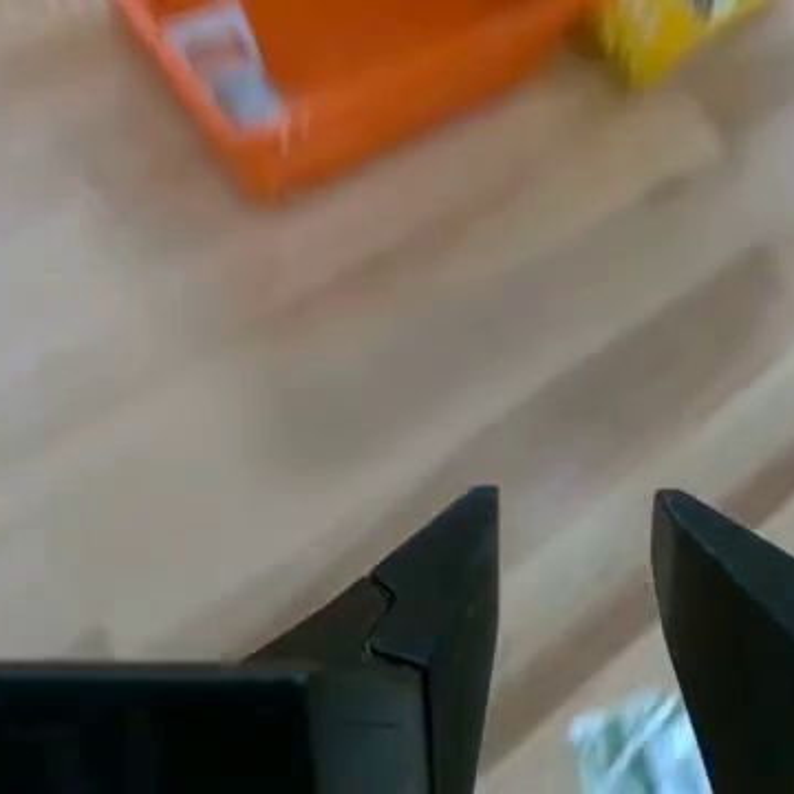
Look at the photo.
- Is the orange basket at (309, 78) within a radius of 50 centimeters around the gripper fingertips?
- Yes.
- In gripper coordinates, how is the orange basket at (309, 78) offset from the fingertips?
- Left: 8.4 centimeters, up: 7.9 centimeters, forward: 19.0 centimeters.
